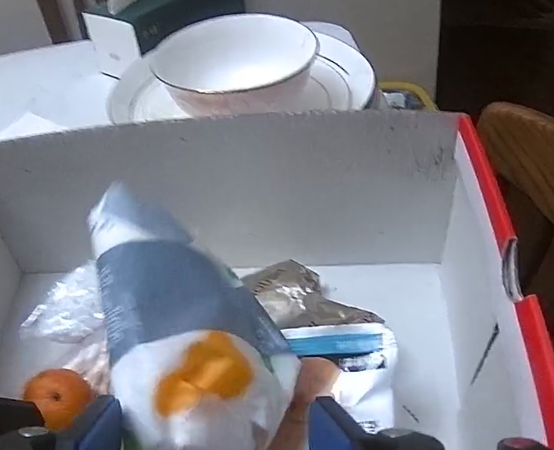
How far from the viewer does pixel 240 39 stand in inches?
16.16

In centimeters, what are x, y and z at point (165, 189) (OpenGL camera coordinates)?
(-6.1, 2.0, -30.7)

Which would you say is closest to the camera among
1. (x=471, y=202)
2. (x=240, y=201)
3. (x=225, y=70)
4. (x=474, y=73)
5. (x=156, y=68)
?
(x=471, y=202)

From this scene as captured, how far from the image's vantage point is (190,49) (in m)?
0.406

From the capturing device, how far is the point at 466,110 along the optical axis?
1.807 meters

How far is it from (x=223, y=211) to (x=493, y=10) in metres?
2.525

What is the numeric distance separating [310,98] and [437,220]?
14.2 centimetres

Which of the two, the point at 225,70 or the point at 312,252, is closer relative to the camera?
the point at 312,252

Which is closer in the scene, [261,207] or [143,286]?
[143,286]

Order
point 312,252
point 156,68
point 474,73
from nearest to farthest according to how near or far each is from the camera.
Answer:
point 312,252 < point 156,68 < point 474,73

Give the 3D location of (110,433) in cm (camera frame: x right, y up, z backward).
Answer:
(-3.5, -4.4, -11.1)

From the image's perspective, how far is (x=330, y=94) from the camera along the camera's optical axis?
0.415m

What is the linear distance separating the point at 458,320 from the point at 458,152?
8.7 cm

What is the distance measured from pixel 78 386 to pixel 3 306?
135mm

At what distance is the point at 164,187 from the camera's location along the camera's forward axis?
306 mm

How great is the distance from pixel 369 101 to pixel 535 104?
5.589 feet

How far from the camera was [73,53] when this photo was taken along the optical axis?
2.025 ft

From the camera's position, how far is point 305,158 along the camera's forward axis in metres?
0.292

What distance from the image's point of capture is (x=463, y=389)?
26.5 centimetres

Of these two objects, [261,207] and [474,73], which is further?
[474,73]

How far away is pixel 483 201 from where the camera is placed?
23.4 cm

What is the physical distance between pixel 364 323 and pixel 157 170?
0.450 feet

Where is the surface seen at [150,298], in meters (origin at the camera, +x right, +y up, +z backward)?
(-0.029, -0.017, -0.127)
